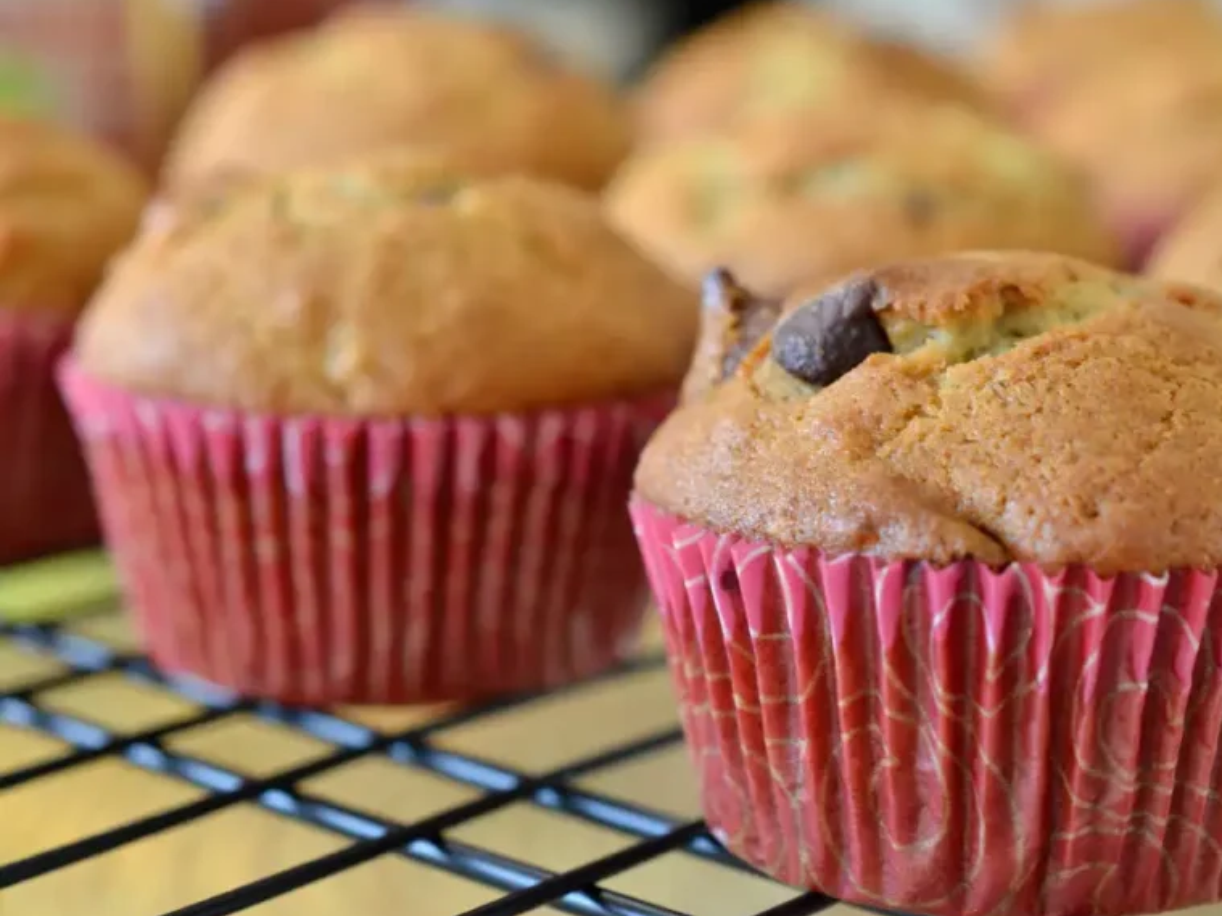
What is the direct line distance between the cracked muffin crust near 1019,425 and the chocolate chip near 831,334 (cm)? 2.0
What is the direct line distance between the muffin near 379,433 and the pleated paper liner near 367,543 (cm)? 1.6
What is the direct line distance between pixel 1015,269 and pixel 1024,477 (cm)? 2.6
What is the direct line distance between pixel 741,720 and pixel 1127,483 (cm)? 4.5
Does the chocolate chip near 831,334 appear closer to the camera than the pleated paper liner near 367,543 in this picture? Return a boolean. true
